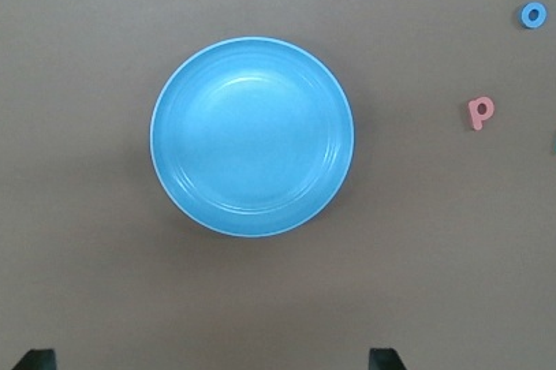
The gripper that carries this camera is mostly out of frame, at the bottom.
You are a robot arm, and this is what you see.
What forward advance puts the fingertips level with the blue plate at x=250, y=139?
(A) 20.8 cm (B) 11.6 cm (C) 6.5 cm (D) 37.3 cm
D

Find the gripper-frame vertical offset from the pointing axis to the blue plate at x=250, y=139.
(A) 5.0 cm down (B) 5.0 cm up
B

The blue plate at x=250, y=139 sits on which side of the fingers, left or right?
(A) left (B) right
B

